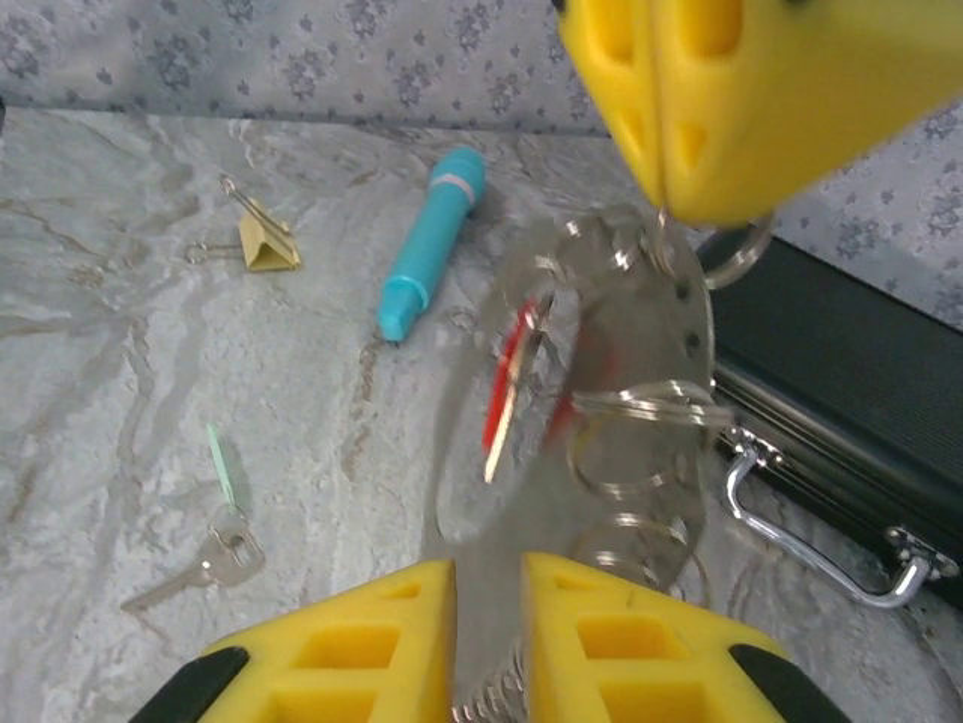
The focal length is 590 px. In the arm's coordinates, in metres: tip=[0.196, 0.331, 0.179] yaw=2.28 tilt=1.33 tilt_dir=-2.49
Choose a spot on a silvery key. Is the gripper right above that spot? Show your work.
Silvery key: at (211, 565)
Spot straight below the gripper: below the image
Offset right in the image ≈ -0.081 m
Offset up in the image ≈ 0.087 m
Image right, in the arm's axes = (cos(yaw), sin(yaw)) = (cos(2.28), sin(2.28)) = (-0.651, 0.759)
Image up, in the arm's axes = (-sin(yaw), cos(yaw)) = (-0.759, -0.651)
Move = offset right · image right + offset up · image up = -0.081 · (-0.651, 0.759) + 0.087 · (-0.759, -0.651) = (-0.013, -0.118) m
Goal = tip + move = (0.196, 0.331) + (-0.013, -0.118) = (0.183, 0.213) m
Distance to move = √((-0.013)² + (-0.118)²) = 0.119 m
Lined up (within 0.02 m)? 0.119 ≥ 0.02, so no
